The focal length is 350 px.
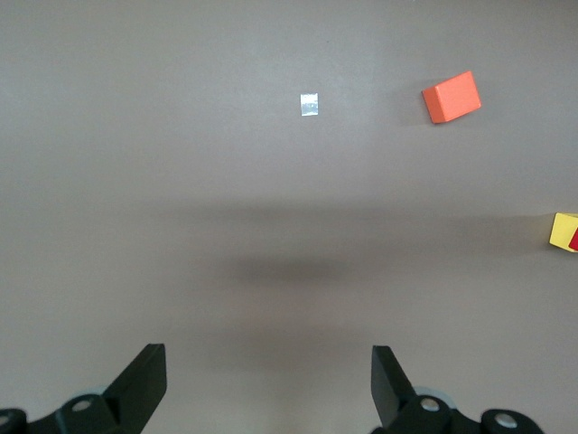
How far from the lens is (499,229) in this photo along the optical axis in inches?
21.27

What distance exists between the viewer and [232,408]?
2.043ft

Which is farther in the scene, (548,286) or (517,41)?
(548,286)

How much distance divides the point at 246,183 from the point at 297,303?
0.21 metres

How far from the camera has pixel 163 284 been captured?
22.33 inches

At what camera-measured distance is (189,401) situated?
0.62 m

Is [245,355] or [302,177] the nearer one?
[302,177]

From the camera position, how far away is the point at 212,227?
1.786ft

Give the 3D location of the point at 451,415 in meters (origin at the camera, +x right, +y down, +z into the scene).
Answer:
(0.046, 0.056, 0.100)

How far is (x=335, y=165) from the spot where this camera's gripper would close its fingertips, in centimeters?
39.2

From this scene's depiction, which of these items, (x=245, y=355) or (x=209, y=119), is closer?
(x=209, y=119)

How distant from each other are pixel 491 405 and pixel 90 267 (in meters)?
0.72

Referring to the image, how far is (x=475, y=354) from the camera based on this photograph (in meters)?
0.59

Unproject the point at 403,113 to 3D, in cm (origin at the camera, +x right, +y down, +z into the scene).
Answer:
(16.1, -15.5, 50.3)

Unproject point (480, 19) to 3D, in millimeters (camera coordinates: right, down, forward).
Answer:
(258, -275, 474)

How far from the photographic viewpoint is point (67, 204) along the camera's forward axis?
0.54 meters

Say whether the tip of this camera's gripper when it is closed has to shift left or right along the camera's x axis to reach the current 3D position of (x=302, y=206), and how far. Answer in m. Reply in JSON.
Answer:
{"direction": "right", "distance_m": 0.027}

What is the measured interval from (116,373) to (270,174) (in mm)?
440

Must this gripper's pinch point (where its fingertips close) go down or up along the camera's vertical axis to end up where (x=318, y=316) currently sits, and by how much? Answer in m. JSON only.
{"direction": "down", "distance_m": 0.094}

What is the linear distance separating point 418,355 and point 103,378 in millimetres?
549

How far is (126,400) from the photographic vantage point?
0.379ft

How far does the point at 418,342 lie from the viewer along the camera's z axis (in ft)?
1.92

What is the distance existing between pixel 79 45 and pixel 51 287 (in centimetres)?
37.8

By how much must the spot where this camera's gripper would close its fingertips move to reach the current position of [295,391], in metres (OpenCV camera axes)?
(0.017, 0.239, 0.449)

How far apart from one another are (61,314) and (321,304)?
0.43 meters
